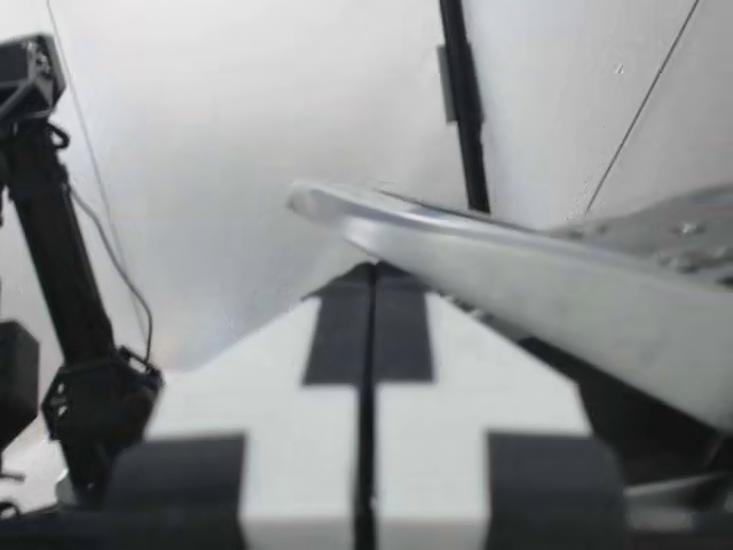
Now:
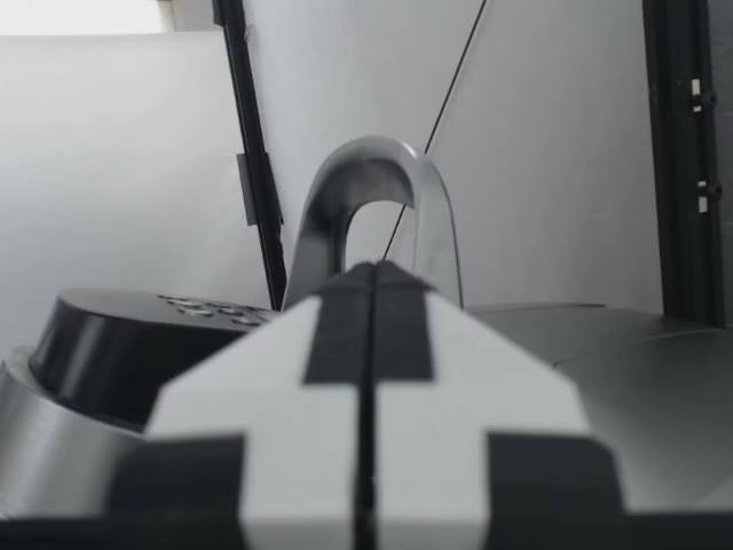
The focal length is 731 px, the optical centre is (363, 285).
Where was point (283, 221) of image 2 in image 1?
[485, 119]
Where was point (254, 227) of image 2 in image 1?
[454, 126]
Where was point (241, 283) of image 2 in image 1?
[435, 187]
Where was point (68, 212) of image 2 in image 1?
[262, 115]
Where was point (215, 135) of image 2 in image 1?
[412, 27]
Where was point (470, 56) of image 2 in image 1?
out of view
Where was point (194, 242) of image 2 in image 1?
[388, 144]
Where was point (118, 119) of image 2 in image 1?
[312, 14]
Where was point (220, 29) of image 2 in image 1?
out of view
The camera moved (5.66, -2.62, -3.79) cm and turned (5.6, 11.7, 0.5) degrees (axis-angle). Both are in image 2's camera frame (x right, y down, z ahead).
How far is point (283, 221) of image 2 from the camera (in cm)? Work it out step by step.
Match in image 1: (485, 119)
Lens distortion: small
Corrected for the turn = (485, 119) rotated by (-5.6, -11.7, -0.5) degrees = (333, 194)
Shift in x = 333 - 283 = 50 px
Pixels from centre = 333 - 363 = -30 px
Depth = (focal length × move right - pixels from centre × move ahead) / shift = (731 × 5.66 - (-30) × (-3.79)) / 50 = (4137.46 - 113.7) / 50 = 4023.76 / 50 = 80.5 cm
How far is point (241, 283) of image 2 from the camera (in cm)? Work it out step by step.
Match in image 1: (435, 187)
Lens distortion: small
Corrected for the turn = (435, 187) rotated by (-5.6, -11.7, -0.5) degrees = (285, 259)
Shift in x = 285 - 241 = 44 px
Pixels from centre = 285 - 363 = -78 px
Depth = (focal length × move right - pixels from centre × move ahead) / shift = (731 × 5.66 - (-78) × (-3.79)) / 44 = (4137.46 - 295.62) / 44 = 3841.84 / 44 = 87.3 cm
